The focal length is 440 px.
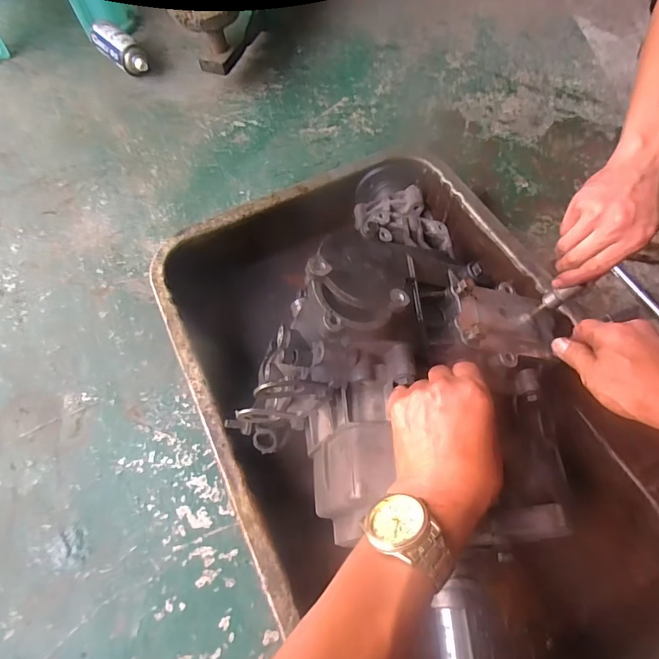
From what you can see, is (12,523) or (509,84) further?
(509,84)

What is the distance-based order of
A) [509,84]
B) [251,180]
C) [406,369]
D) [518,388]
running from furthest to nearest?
[509,84] → [251,180] → [518,388] → [406,369]

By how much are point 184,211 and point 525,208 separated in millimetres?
562

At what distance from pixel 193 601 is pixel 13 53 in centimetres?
113.1

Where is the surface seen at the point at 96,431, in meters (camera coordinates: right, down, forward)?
(-0.302, 0.133, 0.568)

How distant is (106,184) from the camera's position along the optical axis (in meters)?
0.764

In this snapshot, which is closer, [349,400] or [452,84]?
[349,400]

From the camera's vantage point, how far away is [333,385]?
36.9 cm

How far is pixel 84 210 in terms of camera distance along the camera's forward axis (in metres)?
0.739

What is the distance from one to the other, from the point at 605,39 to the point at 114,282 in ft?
3.487

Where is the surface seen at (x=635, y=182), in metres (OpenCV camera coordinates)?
(0.263, -0.127, 0.377)

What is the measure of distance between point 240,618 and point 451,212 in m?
0.568

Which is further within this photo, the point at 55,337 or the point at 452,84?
the point at 452,84

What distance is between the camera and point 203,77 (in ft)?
2.935

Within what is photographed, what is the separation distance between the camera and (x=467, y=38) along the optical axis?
0.913m

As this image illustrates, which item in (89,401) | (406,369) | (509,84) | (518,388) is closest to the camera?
(406,369)

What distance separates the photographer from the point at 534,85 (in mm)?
848

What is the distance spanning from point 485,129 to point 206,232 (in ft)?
1.809

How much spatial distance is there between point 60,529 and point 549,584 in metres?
0.549

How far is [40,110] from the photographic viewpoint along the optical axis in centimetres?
85.5

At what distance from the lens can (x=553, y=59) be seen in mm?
879

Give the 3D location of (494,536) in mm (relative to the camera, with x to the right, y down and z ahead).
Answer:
(132, 165, 349)

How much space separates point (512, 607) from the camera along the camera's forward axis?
460 millimetres
